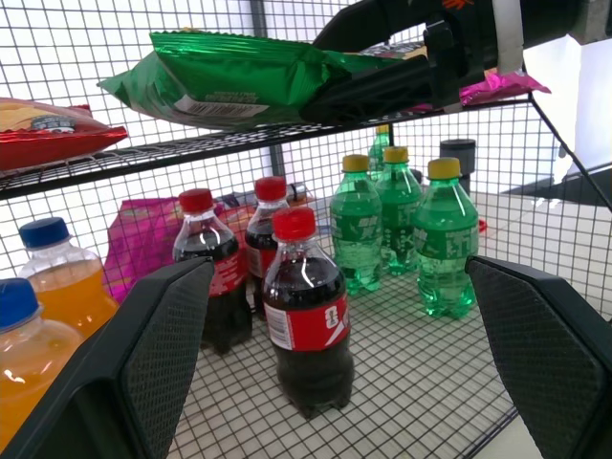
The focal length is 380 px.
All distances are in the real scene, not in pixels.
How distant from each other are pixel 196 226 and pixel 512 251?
15.85 inches

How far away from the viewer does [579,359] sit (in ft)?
0.201

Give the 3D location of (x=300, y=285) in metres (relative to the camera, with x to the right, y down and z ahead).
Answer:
(-0.003, 0.037, 0.261)

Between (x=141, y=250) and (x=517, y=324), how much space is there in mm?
435

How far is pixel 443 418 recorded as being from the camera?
0.267 m

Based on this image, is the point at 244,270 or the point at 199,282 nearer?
the point at 199,282

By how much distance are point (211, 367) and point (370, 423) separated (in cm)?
15.4

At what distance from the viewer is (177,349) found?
0.077m

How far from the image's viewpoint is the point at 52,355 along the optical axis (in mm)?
185

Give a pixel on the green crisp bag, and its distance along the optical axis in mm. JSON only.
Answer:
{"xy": [254, 81], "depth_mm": 165}

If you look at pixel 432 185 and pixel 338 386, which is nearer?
pixel 338 386

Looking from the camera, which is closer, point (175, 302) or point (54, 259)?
point (175, 302)

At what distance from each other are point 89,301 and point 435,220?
0.311 meters

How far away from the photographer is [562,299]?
2.77 inches

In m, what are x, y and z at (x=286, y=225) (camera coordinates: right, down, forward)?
(-0.013, -0.005, 0.260)

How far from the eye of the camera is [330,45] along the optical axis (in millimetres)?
228

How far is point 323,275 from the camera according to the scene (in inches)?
10.48

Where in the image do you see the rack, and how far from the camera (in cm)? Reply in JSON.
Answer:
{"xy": [239, 144], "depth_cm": 20.0}

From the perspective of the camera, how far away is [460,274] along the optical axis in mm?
365
